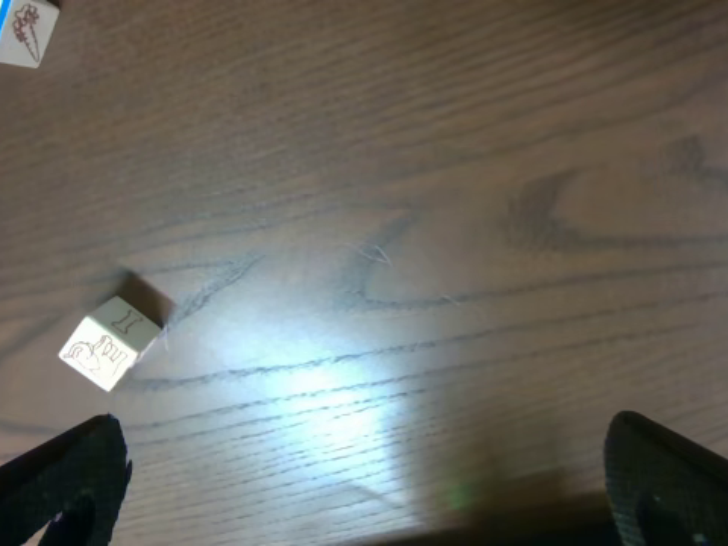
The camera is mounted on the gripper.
the block at (0, 28) horizontal offset from tool tip: 5.8 inches to the left
forward distance from the jaw tips along the gripper's axis to the block at (0, 28): 5.8 inches
the block at (0, 28) up/down offset (gripper frame): 3.1 inches up
